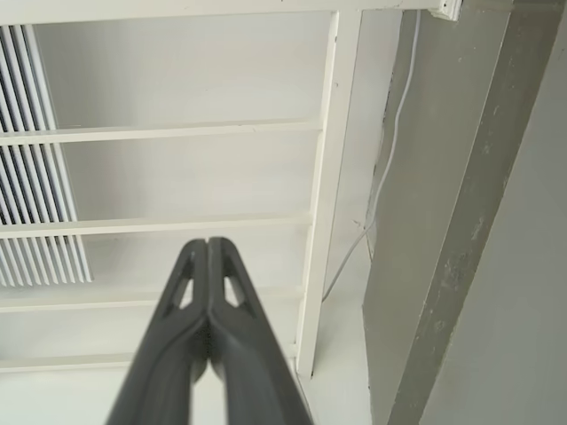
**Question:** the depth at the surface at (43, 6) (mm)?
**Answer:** 598 millimetres from the camera.

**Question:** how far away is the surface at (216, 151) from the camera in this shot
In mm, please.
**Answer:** Close to 1035 millimetres.

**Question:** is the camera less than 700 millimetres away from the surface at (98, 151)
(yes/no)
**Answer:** No.

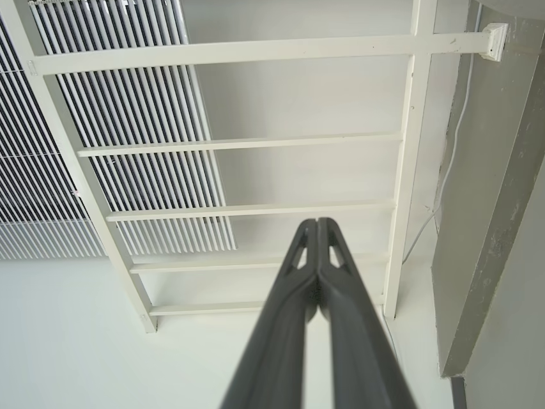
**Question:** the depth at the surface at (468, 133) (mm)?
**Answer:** 755 millimetres from the camera.

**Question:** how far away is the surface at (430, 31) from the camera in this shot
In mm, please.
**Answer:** Close to 600 millimetres.

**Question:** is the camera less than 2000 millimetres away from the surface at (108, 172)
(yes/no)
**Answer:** Yes.

